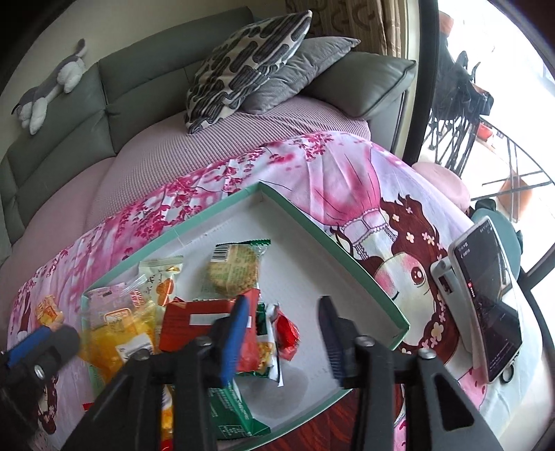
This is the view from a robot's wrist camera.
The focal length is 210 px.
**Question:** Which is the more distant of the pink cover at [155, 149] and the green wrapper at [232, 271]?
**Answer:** pink cover

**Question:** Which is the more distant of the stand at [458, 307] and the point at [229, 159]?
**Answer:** point at [229, 159]

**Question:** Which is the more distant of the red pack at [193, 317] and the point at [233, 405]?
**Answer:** red pack at [193, 317]

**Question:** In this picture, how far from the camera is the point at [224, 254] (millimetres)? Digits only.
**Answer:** 206

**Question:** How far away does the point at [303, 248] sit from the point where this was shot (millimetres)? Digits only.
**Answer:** 221

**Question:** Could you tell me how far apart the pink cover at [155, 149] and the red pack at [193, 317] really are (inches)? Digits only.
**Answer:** 19.3

